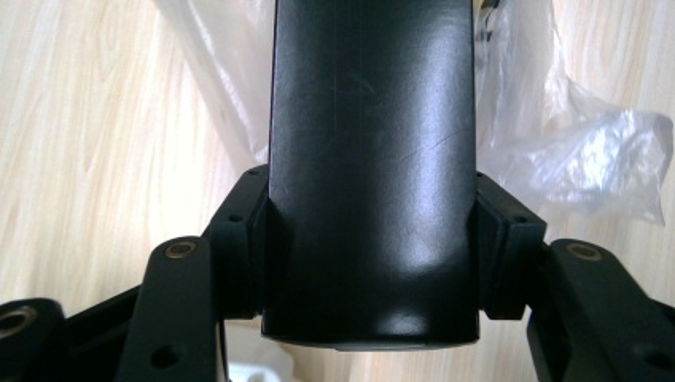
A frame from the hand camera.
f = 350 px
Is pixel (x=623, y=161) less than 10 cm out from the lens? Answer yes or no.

no

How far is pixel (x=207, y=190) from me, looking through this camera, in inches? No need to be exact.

approx. 10 in

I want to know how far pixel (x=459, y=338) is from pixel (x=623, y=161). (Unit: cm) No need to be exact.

approx. 22 cm

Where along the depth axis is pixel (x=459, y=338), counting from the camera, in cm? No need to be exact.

approx. 9 cm

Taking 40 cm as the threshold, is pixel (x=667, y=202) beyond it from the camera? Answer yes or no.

no

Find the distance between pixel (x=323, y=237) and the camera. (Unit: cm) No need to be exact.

approx. 9 cm

